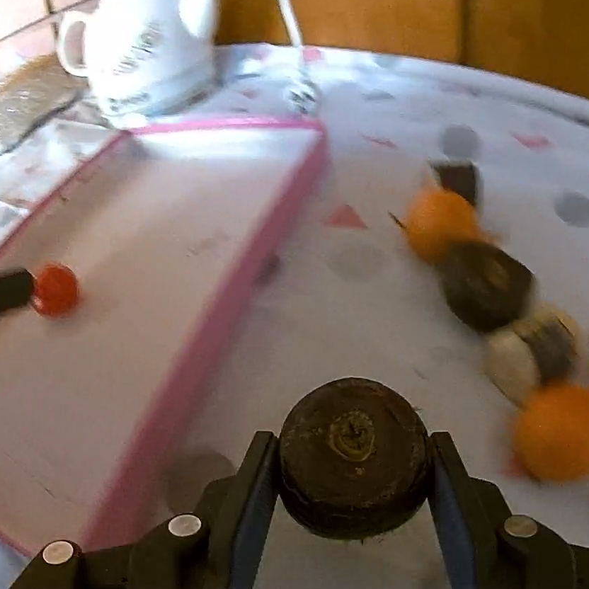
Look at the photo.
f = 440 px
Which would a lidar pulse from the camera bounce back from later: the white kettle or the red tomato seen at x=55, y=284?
the white kettle

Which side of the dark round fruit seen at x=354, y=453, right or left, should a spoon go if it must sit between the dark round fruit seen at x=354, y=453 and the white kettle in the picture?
left

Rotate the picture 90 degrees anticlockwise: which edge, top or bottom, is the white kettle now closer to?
bottom

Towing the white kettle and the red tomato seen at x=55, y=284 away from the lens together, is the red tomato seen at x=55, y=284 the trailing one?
yes

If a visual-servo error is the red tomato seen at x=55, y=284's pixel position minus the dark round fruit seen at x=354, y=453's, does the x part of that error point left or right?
left

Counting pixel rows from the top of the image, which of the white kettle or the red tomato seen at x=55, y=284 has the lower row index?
the white kettle

